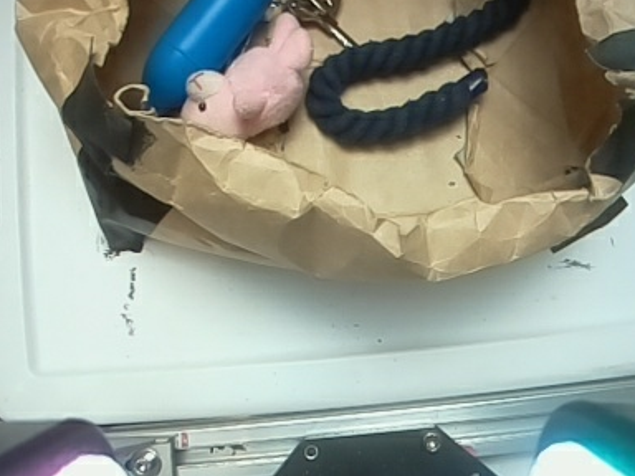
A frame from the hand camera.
Estimate how far from the lens point x=515, y=323 is. I need it in centimeters. Digits only.
28.0
Of point x=219, y=433 and the bag seen at x=356, y=214, which is a longer way from the camera?
point x=219, y=433
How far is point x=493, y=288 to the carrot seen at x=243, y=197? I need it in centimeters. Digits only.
no carrot in this image
Not the pixel distance, the real one: how far is point x=4, y=22 from point x=224, y=308? I need it in centimeters. Digits only.
20.9
